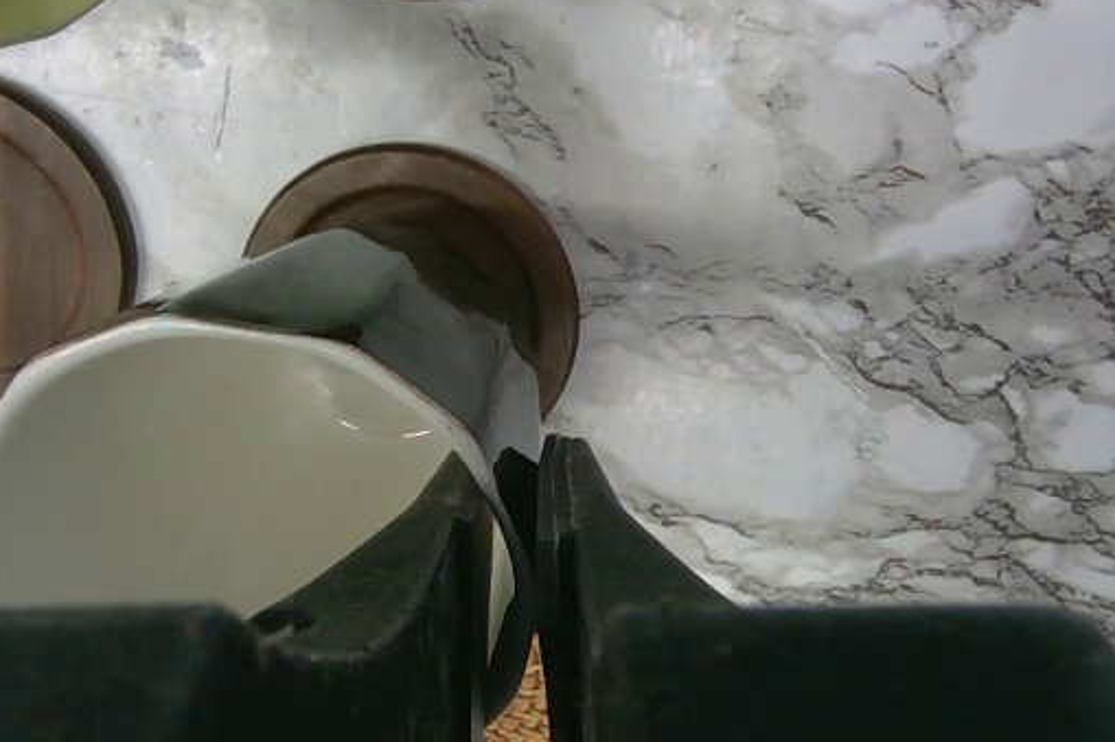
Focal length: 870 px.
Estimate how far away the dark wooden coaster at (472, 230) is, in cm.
22.0
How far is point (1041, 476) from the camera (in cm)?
23.9
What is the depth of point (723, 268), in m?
0.23
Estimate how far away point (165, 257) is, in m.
0.23
